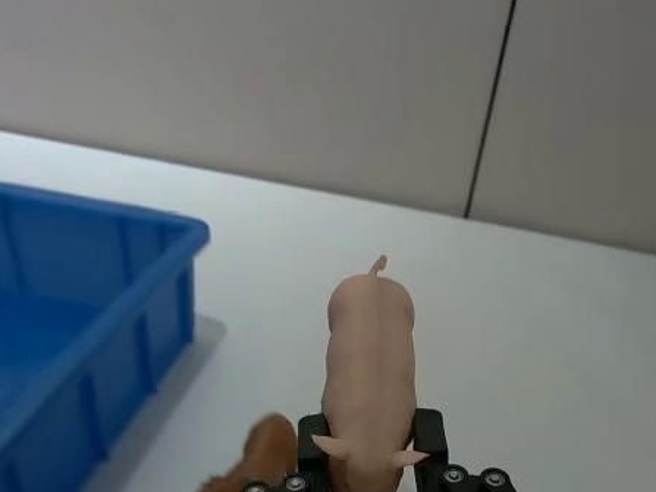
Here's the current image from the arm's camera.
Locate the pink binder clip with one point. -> pink binder clip not found
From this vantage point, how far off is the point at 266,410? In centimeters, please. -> 31 cm
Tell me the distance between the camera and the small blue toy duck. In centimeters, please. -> not visible
